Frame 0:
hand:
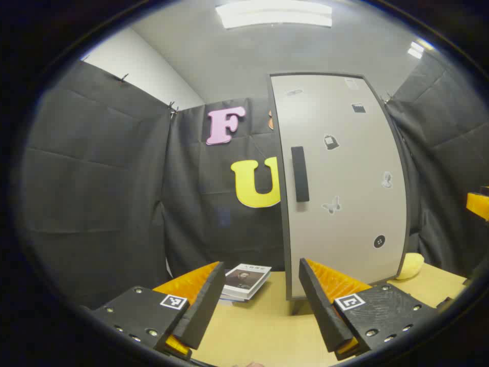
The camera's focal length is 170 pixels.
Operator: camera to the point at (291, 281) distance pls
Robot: 39.2 centimeters
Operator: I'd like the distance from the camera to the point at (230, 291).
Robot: 52.6 centimeters
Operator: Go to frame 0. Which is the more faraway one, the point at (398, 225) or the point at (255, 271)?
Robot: the point at (255, 271)
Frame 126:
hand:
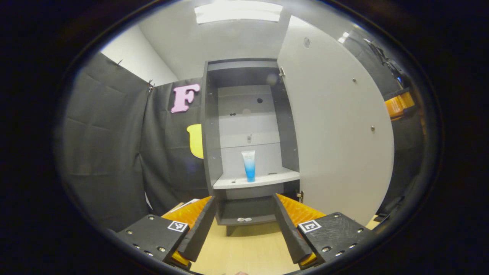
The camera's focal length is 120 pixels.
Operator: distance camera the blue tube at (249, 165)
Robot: 48.3 centimeters
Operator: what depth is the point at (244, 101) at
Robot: 81.2 centimeters
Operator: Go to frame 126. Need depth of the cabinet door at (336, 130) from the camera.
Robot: 24.4 centimeters
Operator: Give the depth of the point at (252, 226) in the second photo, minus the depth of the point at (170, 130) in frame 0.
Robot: -70.5 centimeters
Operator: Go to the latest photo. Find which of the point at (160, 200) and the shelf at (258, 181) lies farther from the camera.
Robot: the point at (160, 200)
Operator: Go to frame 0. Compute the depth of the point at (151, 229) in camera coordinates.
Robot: 92.0 centimeters
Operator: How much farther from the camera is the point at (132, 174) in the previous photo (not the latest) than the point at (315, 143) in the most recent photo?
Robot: 52.2 centimeters
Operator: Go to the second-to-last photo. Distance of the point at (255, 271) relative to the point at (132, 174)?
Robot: 96.8 centimeters
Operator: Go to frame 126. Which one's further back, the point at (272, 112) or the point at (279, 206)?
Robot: the point at (272, 112)
